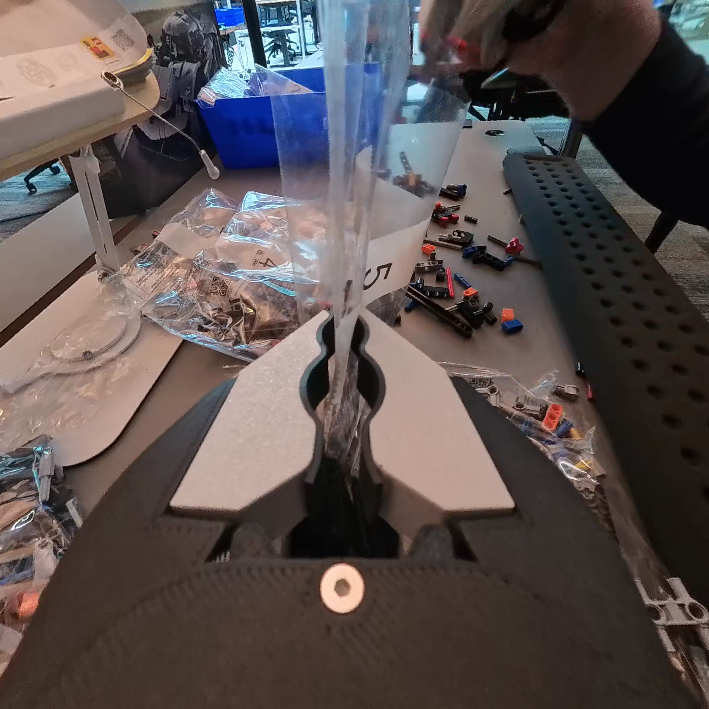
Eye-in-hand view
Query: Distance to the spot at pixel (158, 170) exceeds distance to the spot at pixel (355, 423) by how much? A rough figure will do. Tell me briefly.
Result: That's about 33 cm.
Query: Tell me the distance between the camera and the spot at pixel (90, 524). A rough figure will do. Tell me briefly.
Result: Roughly 6 cm from the viewpoint.
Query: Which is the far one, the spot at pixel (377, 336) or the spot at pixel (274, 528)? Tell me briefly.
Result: The spot at pixel (377, 336) sits farther back.
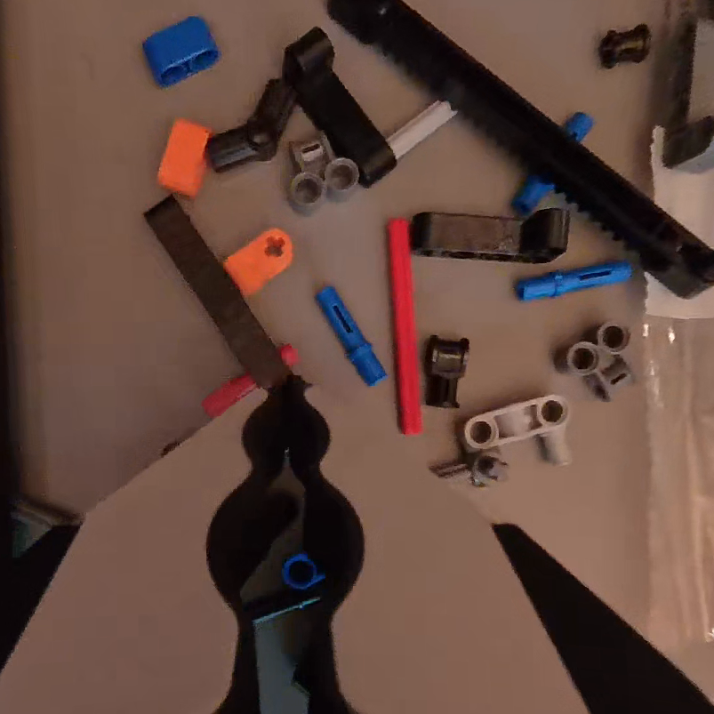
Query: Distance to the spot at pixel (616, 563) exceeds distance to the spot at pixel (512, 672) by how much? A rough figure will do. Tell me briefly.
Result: That's about 9 cm.
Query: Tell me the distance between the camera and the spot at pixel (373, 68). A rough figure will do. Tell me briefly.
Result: Roughly 17 cm from the viewpoint.
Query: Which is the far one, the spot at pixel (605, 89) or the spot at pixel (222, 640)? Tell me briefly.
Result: The spot at pixel (605, 89) sits farther back.
